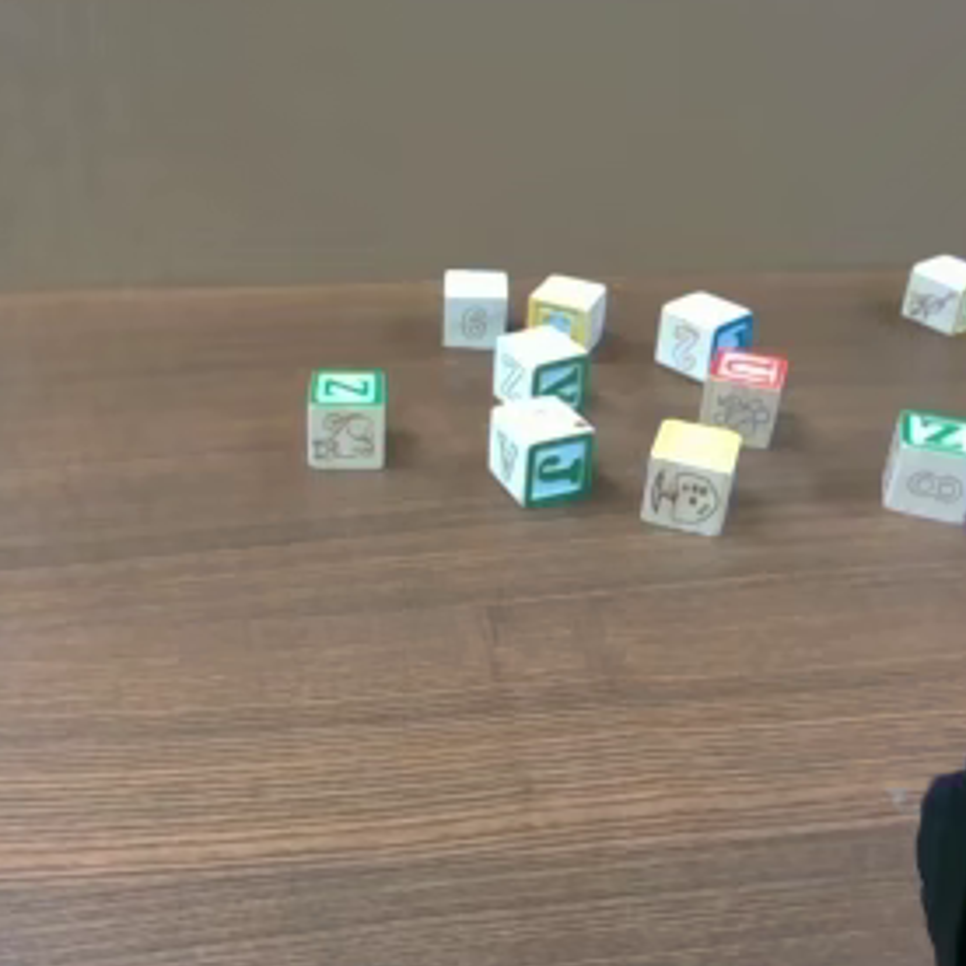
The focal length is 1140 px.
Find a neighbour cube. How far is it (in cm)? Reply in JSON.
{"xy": [936, 460], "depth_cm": 42.8}
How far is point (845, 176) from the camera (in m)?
0.64
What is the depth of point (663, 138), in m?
0.61
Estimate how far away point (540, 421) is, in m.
0.44
